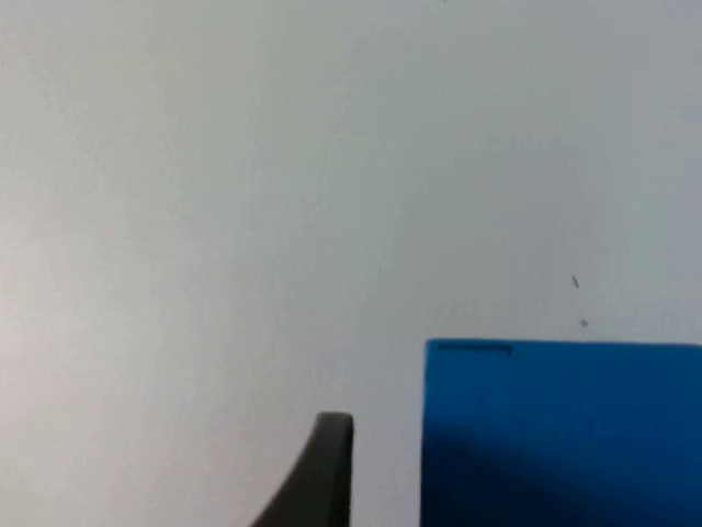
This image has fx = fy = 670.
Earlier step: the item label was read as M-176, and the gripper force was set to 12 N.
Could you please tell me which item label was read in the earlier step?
The item label was read as M-176.
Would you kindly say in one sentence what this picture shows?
The picture shows a straight-edged blue object and a dark, tapered gripper-like part against a plain, pale surface.
Say the depth of the blue cube @ (559, 434).
12 cm
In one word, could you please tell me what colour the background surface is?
White
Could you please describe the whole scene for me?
A plain, pale surface with a few tiny dark marks fills most of the view. A blue object with straight edges is partly visible in the lower right corner, and a dark, tapered shape, likely part of the gripper, pokes in from the bottom edge.
